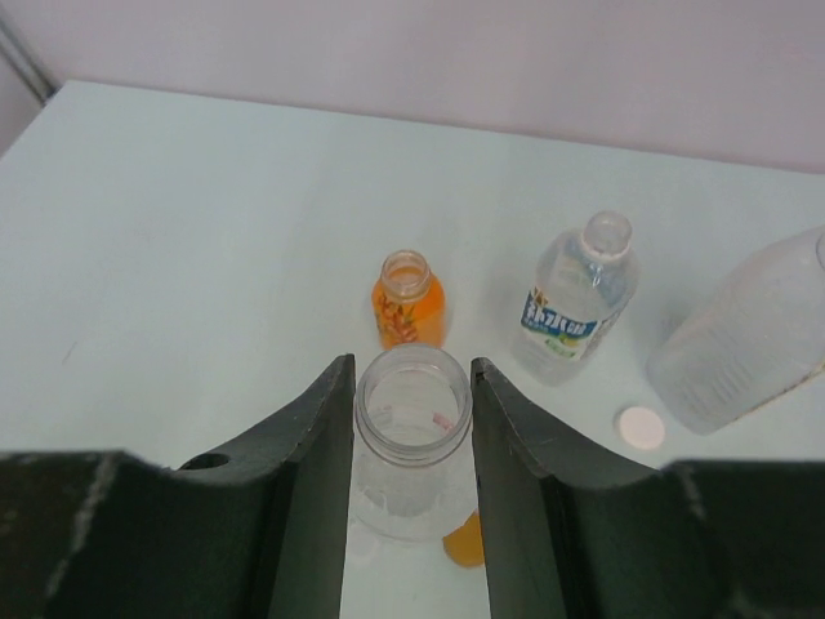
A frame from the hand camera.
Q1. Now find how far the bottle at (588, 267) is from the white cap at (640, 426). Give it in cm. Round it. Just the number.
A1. 18

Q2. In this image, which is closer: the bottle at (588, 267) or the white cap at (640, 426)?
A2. bottle

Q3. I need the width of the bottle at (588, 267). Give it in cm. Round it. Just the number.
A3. 6

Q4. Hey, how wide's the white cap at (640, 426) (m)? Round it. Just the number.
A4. 0.04

